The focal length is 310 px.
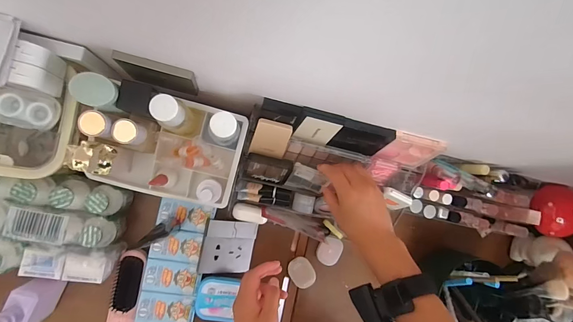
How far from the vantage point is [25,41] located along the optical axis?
12.01 inches

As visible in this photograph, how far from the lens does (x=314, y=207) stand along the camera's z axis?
0.512 meters

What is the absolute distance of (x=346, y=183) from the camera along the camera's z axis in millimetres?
412

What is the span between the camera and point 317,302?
55.9cm

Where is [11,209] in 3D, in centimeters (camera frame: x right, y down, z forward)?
(-35.1, 6.2, 39.4)

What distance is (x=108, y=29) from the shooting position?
543mm

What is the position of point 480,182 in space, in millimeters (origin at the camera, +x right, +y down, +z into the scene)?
(308, 34, 488)

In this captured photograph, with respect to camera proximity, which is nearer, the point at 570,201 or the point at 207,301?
the point at 207,301

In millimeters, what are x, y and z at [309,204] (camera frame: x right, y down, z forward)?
(38, 71, 505)

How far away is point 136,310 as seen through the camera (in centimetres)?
47.6

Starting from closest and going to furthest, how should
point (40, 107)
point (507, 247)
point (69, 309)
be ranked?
point (40, 107) < point (69, 309) < point (507, 247)

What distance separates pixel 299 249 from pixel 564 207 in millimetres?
469

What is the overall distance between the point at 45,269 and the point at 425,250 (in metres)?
0.685

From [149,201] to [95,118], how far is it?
0.790 ft

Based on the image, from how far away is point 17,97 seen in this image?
0.345m

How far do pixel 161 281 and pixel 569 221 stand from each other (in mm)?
703

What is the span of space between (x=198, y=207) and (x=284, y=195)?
5.44 inches

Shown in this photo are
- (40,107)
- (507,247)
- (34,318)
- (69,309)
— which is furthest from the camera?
(507,247)

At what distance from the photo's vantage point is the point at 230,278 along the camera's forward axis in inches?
20.00

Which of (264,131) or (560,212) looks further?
(560,212)

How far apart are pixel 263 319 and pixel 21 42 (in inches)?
15.61

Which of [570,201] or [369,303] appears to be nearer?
[369,303]

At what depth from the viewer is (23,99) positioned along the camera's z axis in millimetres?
348
